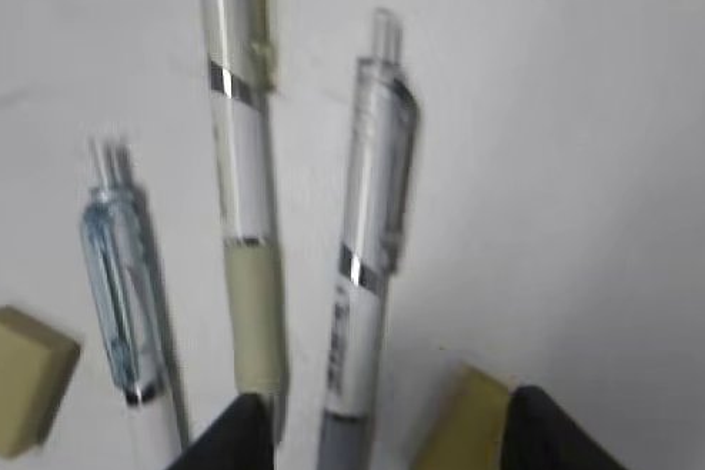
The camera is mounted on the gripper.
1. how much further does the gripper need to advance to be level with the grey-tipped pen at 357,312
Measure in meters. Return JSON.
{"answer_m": 0.051}
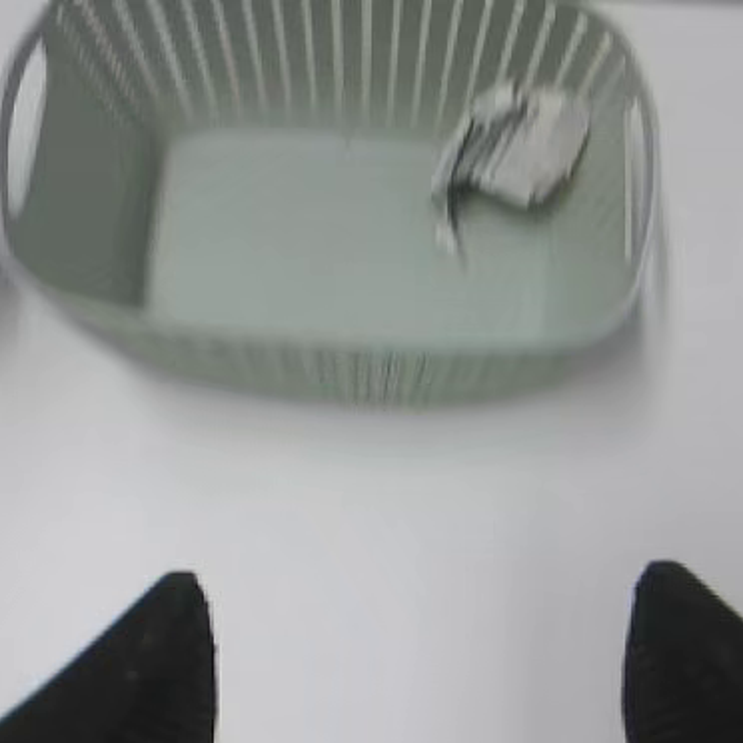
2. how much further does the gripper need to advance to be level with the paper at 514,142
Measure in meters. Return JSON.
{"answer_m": 0.278}
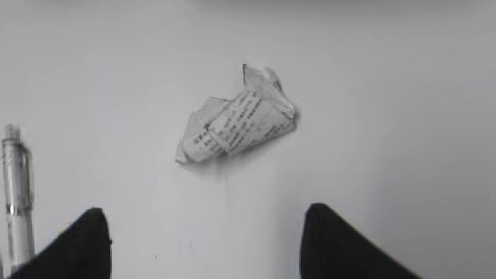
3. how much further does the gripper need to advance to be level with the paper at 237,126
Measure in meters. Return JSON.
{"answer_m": 0.122}
